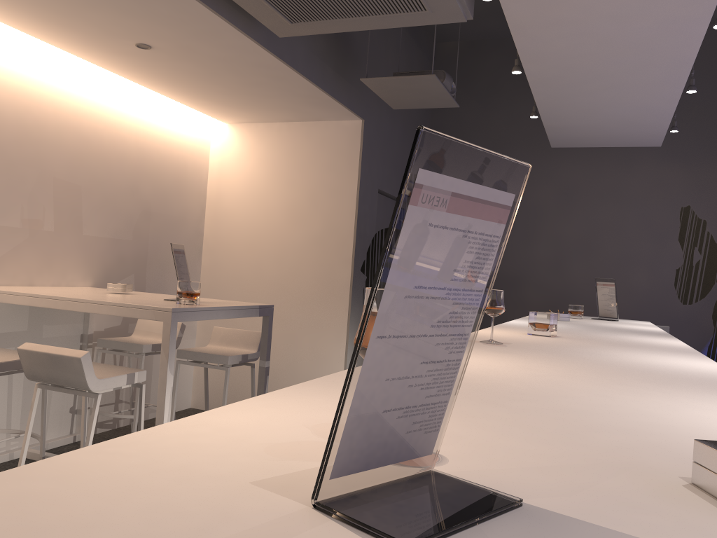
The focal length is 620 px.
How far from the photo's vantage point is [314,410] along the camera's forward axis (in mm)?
950

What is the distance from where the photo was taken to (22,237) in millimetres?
3924

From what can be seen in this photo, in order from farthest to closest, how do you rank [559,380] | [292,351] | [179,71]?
[292,351]
[179,71]
[559,380]

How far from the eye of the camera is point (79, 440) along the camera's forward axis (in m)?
4.40

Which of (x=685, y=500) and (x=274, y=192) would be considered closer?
(x=685, y=500)

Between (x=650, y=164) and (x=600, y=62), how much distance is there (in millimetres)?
3093

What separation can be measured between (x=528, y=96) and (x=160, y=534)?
6768 mm

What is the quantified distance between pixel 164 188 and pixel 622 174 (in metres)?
4.42

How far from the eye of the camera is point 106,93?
4.49 meters

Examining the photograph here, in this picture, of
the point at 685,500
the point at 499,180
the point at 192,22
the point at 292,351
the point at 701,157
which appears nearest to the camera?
the point at 499,180

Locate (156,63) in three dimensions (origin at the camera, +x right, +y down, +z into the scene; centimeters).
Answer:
(-132, -134, 406)

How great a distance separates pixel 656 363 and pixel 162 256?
163 inches

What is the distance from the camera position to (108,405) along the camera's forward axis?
4.70 metres

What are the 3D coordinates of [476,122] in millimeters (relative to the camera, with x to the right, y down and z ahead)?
(1295, -1603, 6816)

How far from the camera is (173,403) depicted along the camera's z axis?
13.2 ft

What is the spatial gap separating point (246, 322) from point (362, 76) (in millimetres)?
2320

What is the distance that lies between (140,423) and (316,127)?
9.87ft

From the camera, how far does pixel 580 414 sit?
107 cm

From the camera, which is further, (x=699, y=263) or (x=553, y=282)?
(x=553, y=282)

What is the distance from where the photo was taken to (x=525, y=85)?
664 centimetres

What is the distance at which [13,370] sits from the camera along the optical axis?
3.23 m

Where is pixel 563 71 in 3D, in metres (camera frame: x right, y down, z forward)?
(1.21, -1.16, 3.67)

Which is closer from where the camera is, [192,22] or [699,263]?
[699,263]
